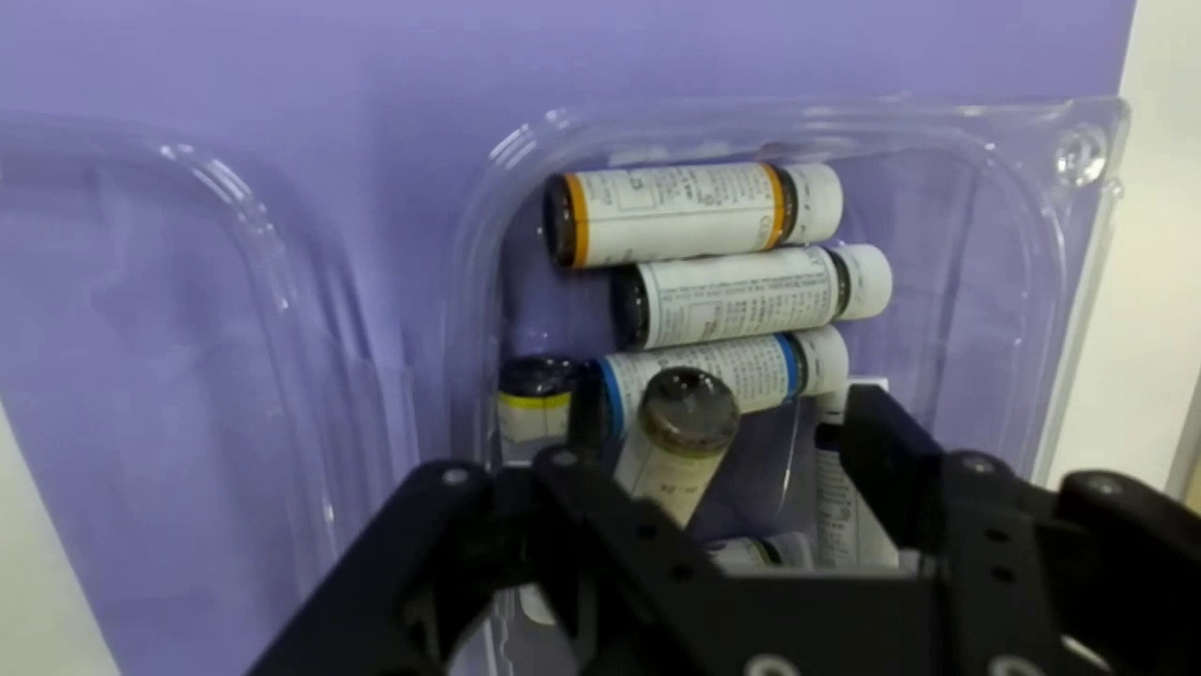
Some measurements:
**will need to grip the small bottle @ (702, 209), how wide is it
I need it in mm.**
23 mm

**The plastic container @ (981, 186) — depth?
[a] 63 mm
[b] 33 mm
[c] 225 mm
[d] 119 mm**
c

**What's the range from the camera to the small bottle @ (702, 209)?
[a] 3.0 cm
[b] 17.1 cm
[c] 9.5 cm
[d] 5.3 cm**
b

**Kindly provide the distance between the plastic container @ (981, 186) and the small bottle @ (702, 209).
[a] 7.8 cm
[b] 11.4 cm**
b

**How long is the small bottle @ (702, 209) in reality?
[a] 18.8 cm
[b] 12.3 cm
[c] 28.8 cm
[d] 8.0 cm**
d

